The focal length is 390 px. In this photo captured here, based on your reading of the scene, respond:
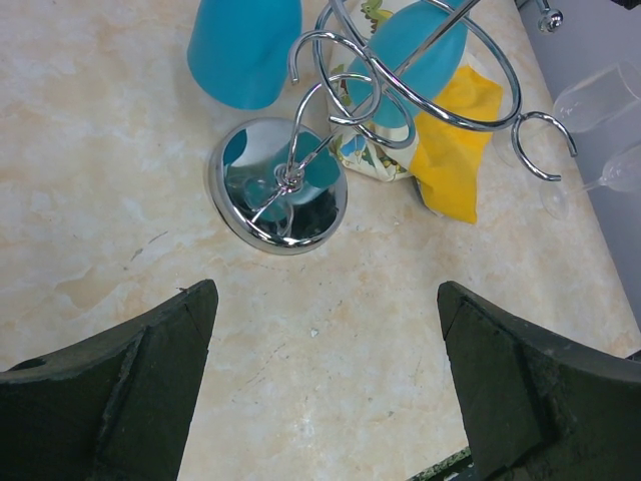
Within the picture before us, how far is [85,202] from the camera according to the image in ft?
1.06

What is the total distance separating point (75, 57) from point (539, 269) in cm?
62.1

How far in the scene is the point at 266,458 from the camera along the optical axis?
0.33m

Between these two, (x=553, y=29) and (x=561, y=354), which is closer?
(x=561, y=354)

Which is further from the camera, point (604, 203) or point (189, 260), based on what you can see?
point (604, 203)

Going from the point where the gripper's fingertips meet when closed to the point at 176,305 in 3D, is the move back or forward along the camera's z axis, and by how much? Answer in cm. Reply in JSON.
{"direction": "back", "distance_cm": 3.2}

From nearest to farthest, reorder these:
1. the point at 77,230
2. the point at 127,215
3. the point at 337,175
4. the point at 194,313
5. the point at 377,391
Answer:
the point at 194,313 → the point at 77,230 → the point at 127,215 → the point at 377,391 → the point at 337,175

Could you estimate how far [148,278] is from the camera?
1.082ft

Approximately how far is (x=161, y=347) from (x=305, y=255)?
304 millimetres

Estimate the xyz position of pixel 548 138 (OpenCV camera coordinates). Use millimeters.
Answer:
(392, -180, 683)

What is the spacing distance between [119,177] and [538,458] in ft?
1.18

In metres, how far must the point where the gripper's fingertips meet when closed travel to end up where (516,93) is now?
0.19

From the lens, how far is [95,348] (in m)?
0.09

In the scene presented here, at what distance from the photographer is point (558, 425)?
0.235 feet

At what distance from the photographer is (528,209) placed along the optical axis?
59.8 centimetres

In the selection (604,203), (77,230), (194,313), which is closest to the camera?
(194,313)

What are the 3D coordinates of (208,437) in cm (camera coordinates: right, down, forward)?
(-9.6, 16.1, 31.8)

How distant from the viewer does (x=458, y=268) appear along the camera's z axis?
49.8 centimetres

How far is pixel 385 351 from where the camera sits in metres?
0.42

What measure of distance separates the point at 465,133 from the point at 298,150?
0.25m

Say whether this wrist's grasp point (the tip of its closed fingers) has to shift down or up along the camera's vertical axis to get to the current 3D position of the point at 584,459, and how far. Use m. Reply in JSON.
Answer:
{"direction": "down", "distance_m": 0.019}

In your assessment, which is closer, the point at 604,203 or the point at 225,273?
the point at 225,273

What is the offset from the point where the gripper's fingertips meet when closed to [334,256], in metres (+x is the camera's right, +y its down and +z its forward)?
(0.008, -0.003, 0.270)

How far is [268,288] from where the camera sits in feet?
1.23

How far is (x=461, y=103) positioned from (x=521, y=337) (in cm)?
51.6

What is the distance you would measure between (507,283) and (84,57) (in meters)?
0.55

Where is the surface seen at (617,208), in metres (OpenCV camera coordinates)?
(0.531, -0.059, 0.704)
